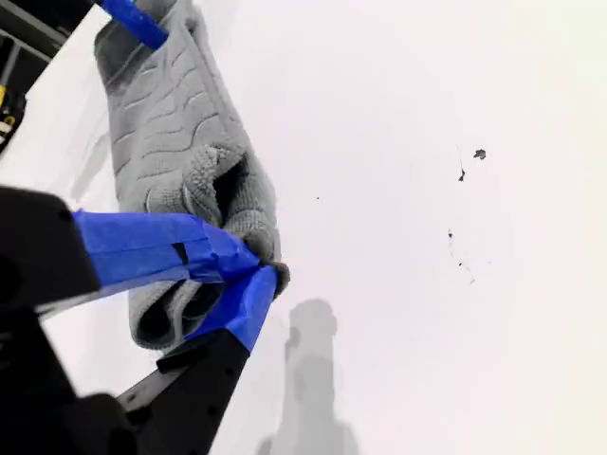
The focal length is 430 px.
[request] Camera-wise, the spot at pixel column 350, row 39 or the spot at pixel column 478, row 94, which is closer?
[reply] the spot at pixel column 478, row 94
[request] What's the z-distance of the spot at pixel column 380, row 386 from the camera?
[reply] 132mm
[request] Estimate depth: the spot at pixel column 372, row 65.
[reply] 171mm
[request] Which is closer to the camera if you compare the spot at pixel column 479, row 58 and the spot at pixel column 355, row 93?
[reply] the spot at pixel column 479, row 58
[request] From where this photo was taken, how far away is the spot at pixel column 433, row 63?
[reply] 152mm
